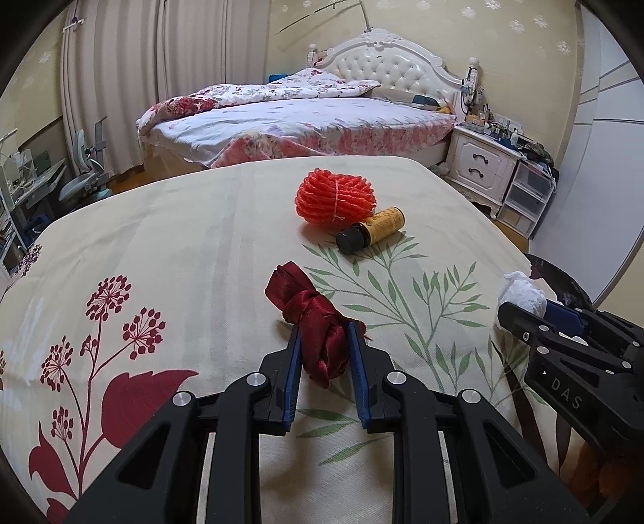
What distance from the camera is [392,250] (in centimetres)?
21.7

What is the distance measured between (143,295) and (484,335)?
10.69 inches

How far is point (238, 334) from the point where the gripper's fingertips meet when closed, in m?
0.059

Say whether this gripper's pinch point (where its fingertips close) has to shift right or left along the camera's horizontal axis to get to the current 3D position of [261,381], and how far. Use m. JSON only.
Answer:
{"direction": "left", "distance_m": 0.021}

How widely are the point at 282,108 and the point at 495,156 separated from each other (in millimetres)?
1434

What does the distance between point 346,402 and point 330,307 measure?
0.056 metres

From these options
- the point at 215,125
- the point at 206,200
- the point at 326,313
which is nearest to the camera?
the point at 326,313

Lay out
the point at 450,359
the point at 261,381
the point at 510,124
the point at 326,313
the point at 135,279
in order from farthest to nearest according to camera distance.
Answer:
1. the point at 510,124
2. the point at 135,279
3. the point at 450,359
4. the point at 326,313
5. the point at 261,381

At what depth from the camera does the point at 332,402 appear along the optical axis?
12.2cm

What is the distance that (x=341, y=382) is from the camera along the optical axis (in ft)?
0.429

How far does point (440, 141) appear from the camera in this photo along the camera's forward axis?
1.371 metres

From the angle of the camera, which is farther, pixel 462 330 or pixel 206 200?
pixel 206 200

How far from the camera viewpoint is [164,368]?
0.124 m

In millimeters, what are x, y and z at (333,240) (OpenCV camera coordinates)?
(7, -27, 222)

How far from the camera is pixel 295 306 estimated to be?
0.400 feet

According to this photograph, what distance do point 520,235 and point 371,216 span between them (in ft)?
6.266

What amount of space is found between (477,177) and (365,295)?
1833 mm

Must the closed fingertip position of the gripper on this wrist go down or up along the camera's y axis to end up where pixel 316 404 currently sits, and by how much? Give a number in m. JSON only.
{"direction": "down", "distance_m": 0.038}

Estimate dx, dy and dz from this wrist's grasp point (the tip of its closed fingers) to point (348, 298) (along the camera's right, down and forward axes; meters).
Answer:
(0.017, -0.015, 0.045)

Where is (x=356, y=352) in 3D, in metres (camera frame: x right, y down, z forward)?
(0.012, 0.032, 0.092)

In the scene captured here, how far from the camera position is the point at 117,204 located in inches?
10.64

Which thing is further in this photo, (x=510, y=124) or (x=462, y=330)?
(x=510, y=124)

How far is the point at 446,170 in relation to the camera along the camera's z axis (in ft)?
5.059

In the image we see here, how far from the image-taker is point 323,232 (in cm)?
23.0

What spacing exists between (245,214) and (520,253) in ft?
1.054

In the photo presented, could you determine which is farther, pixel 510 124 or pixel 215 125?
pixel 510 124

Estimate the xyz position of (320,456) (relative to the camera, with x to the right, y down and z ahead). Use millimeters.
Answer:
(-3, 94, 100)
